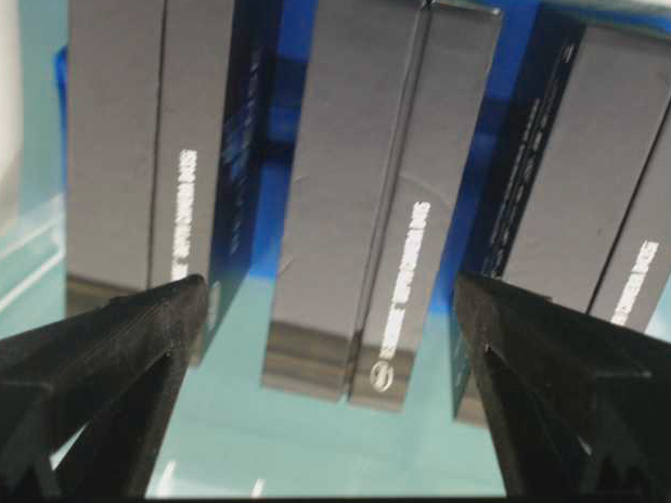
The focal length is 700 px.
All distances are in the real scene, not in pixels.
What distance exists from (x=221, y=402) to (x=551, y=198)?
0.23m

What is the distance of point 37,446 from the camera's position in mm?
83

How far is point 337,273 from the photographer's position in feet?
0.79

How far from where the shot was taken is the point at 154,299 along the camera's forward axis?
0.13 m

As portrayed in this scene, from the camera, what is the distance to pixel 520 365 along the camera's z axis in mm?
110

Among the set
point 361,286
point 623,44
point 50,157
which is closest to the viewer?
point 623,44

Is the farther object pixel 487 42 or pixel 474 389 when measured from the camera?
pixel 474 389

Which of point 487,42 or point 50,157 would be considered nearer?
point 487,42

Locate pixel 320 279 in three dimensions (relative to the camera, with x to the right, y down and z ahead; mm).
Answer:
(-5, 9, 241)

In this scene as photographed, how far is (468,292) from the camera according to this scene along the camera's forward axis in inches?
5.43

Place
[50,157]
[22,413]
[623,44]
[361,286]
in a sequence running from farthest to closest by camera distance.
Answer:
[50,157], [361,286], [623,44], [22,413]

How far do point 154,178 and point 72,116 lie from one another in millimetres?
33

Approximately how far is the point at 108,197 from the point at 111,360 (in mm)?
147

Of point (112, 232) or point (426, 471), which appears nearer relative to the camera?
point (112, 232)

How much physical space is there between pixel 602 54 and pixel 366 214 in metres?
0.08

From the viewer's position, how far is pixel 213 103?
22.4 centimetres

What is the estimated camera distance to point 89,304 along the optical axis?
25.7 cm

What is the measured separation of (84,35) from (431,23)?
0.353ft

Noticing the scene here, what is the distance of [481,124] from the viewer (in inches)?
12.04

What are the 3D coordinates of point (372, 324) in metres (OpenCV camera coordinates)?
(0.013, 0.026, 0.246)

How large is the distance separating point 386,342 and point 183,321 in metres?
0.12

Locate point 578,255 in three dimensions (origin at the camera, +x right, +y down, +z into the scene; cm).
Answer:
(7.8, 0.1, 22.8)

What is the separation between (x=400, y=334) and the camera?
0.25 metres
